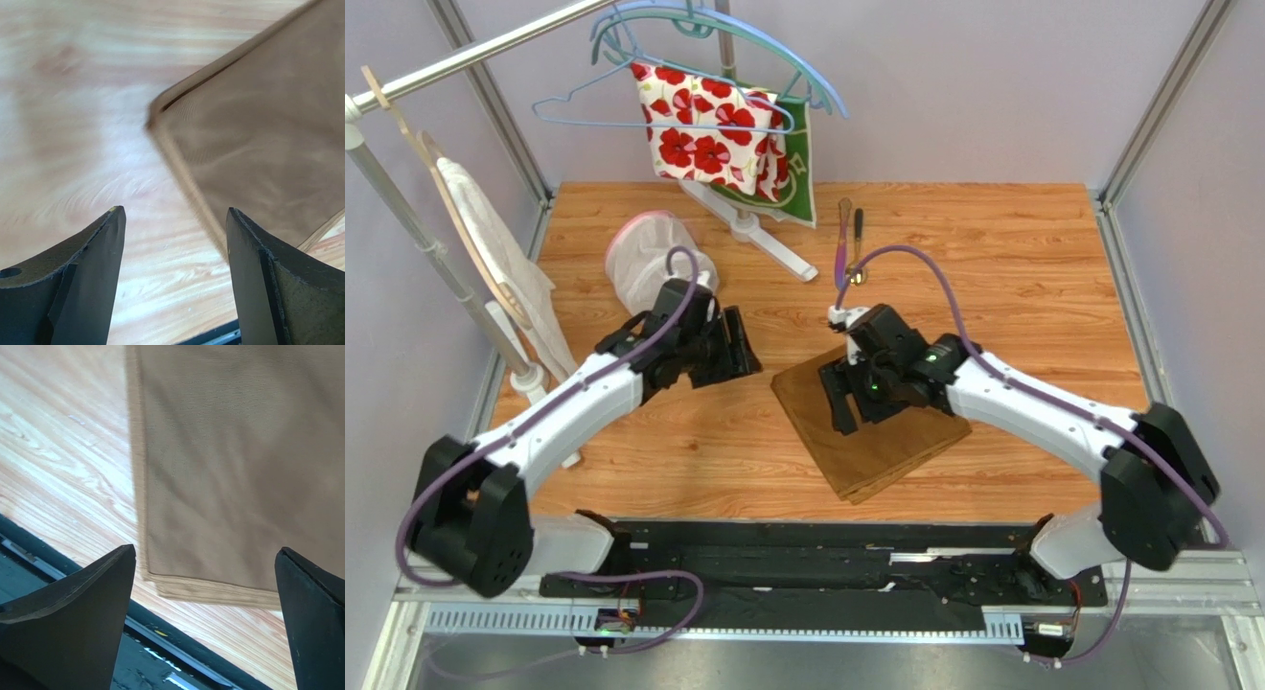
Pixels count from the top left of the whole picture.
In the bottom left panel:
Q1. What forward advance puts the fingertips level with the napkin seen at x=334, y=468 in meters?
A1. Around 0.073m to go.

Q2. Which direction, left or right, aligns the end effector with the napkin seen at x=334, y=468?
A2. Right, I think.

